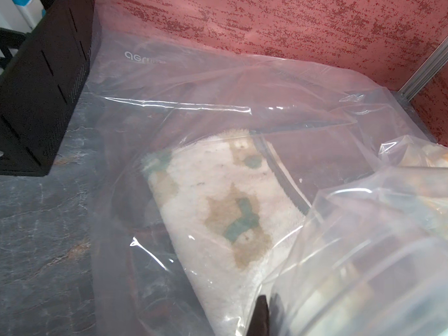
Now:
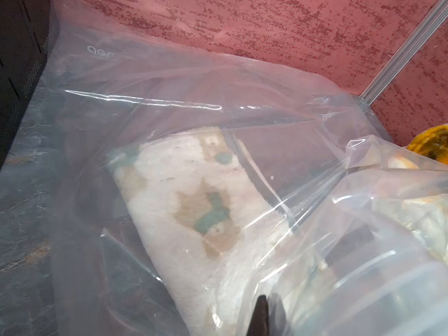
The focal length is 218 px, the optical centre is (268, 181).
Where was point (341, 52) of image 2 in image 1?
[378, 44]
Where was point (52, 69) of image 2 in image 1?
[96, 75]
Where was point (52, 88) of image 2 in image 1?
[95, 93]
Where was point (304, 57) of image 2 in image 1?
[337, 52]
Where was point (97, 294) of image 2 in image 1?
[128, 292]
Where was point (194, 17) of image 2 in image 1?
[225, 17]
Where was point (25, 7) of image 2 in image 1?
[72, 18]
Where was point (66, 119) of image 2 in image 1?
[106, 122]
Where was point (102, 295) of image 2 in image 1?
[133, 294]
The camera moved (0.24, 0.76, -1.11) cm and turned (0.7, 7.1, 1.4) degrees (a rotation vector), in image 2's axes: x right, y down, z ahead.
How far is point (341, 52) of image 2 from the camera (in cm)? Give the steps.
Match in image 1: (378, 44)
Lens distortion: small, but non-square pixels can throw off triangulation
Depth by eye ≈ 58.1 cm
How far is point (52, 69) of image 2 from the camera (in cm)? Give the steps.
Match in image 1: (96, 75)
Lens distortion: small, but non-square pixels can throw off triangulation
Depth by eye ≈ 28.7 cm
